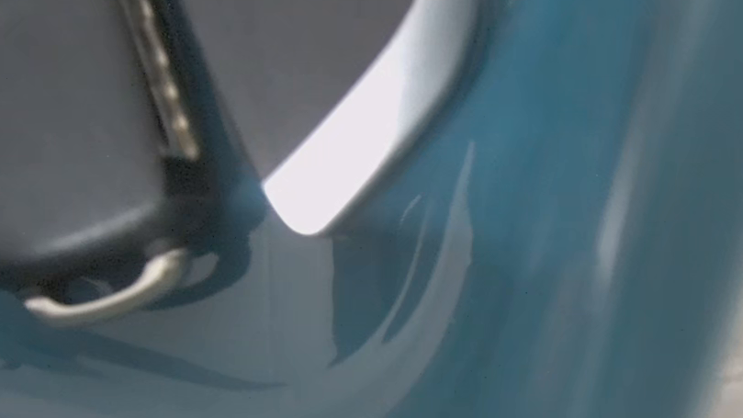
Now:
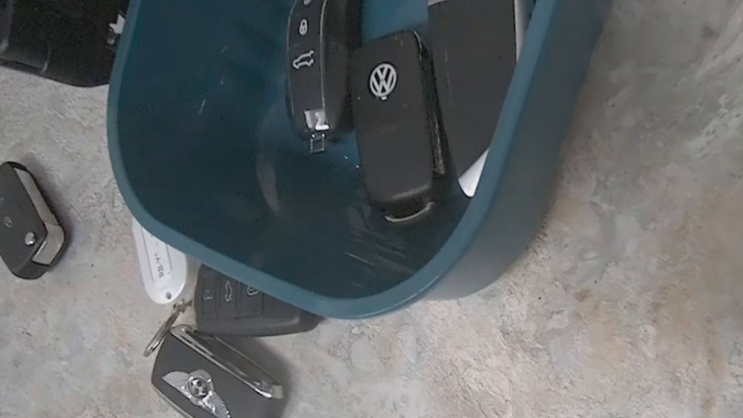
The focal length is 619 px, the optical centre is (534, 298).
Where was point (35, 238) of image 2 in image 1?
out of view
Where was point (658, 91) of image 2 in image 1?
out of view
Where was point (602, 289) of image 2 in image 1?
out of view
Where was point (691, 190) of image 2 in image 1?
out of view
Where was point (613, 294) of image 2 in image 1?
out of view
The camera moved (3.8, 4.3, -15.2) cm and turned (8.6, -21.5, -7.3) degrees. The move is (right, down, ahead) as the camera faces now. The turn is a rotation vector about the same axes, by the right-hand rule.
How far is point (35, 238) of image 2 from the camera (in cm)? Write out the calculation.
In image 1: out of view, so can't triangulate
Depth ≈ 33.0 cm
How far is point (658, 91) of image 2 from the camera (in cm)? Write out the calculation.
In image 1: out of view, so can't triangulate
Depth ≈ 21.9 cm
